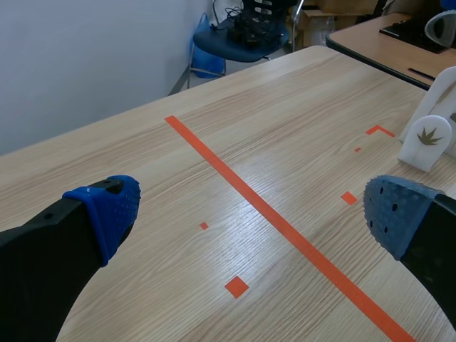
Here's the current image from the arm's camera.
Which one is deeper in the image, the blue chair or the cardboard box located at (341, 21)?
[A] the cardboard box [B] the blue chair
[A]
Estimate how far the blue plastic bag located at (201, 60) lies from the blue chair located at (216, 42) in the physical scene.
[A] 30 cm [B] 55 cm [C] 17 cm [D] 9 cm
[A]
